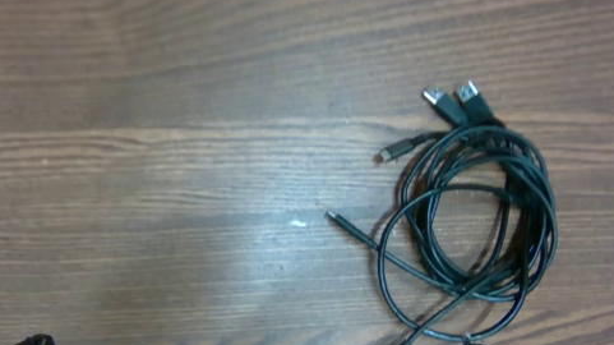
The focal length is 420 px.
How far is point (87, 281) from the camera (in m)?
0.307
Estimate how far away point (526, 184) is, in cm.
32.3
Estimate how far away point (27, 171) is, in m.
0.311
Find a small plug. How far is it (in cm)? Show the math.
Pixel: (475, 105)
Endpoints: (462, 87), (486, 123)
Apparent size = √((486 − 462)² + (123 − 87)²) = 43 px
True size ≈ 3.6 cm
Distance = focal length × true size ÷ apparent size = 420 × 3.6 ÷ 43 = 35.2 cm
